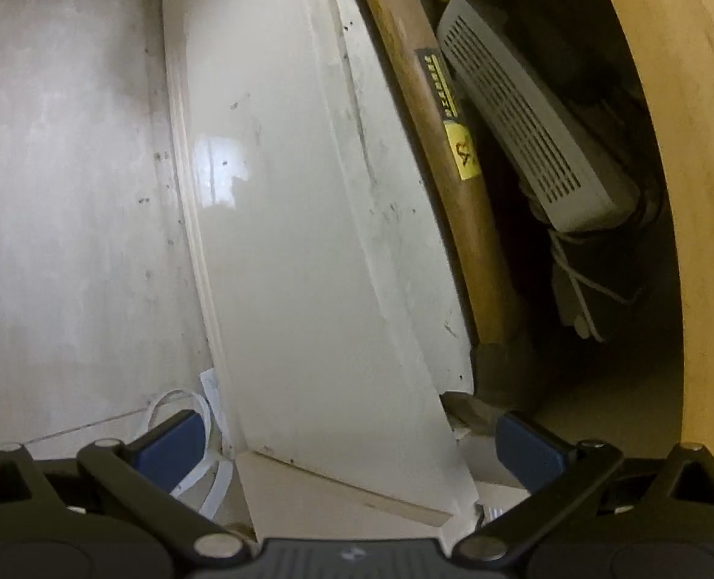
Could you estimate how far the hammer at (444, 139) is from the camera? Answer in a sentence.

The hammer at (444, 139) lies at roughly 0.178 metres from the camera.

For the surface at (513, 293) and the surface at (687, 516), which is farther from the camera? Answer in a sentence.

Seen from the camera, of the surface at (513, 293) and the surface at (687, 516) the further one is the surface at (513, 293).

What is the distance between the camera and the white box at (528, 121)? Answer in a sentence.

Measured from the camera, the white box at (528, 121) is 0.184 metres away.

